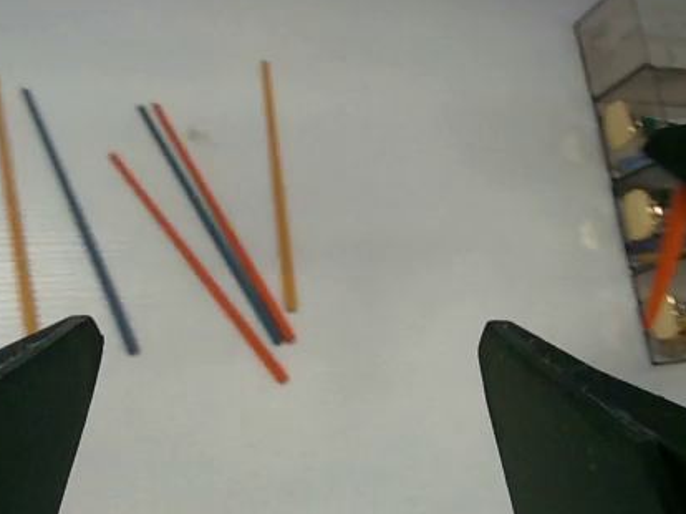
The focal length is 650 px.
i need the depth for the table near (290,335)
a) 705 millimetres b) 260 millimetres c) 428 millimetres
c)
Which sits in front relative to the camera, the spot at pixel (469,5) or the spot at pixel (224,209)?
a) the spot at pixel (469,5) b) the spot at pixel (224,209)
b)
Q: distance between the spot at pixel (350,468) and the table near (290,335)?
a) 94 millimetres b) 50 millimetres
a)
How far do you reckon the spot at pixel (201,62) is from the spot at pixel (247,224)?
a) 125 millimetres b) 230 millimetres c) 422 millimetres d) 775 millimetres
a)
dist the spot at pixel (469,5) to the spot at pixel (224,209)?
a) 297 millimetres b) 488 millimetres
a)
